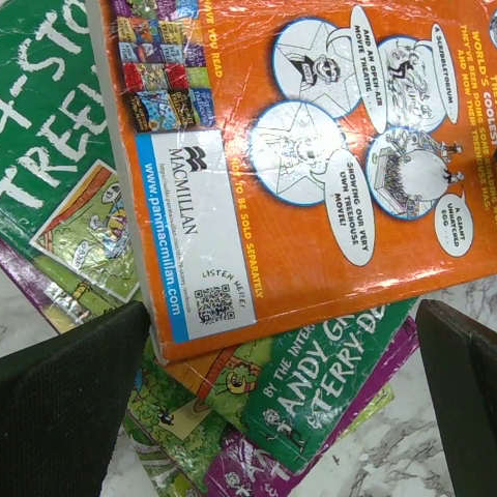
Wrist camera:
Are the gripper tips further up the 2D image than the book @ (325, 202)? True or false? False
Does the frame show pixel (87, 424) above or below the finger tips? Below
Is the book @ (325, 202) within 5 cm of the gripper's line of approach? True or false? True
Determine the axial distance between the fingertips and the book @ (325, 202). 0.040 m
